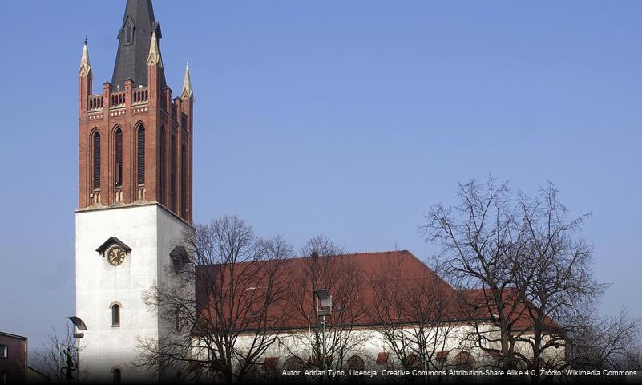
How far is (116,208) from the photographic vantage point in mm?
52031

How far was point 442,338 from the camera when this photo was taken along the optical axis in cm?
4859

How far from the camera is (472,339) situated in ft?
101

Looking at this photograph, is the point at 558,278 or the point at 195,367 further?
the point at 195,367

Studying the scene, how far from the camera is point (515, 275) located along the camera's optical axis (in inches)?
1176

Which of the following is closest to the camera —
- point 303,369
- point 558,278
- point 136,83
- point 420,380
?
point 558,278

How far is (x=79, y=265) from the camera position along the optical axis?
2045 inches

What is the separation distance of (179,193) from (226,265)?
798 centimetres

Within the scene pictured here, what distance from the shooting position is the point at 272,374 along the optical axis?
1802 inches

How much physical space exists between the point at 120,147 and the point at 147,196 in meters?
3.63

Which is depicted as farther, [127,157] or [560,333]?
[127,157]

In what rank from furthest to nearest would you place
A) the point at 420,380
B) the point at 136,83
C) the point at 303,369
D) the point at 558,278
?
the point at 136,83
the point at 303,369
the point at 420,380
the point at 558,278

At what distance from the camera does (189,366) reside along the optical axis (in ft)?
156

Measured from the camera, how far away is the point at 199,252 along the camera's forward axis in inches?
1939

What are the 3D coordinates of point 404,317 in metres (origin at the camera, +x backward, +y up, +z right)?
(-45.75, -6.21, 4.15)

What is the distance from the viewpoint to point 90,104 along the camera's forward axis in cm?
5450

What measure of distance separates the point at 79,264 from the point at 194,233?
6643 millimetres

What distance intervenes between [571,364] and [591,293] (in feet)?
7.89

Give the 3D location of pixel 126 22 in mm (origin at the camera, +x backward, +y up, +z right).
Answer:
(-56125, 10355, -11898)

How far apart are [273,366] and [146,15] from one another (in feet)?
76.3

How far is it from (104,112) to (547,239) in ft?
104

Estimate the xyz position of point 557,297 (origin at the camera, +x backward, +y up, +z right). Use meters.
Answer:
(-29.55, -3.36, 7.60)

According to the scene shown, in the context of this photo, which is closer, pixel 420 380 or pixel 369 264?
pixel 420 380
